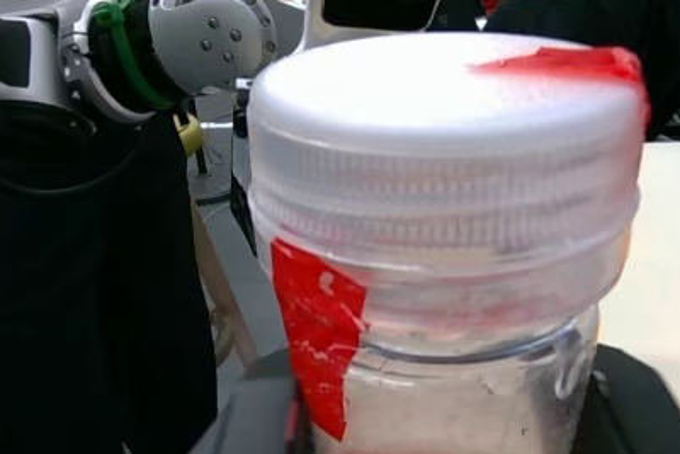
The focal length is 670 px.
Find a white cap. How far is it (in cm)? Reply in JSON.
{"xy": [470, 186], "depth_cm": 5.4}
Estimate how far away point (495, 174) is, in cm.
5.4
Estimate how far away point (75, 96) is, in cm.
35.1
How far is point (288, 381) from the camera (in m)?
0.074
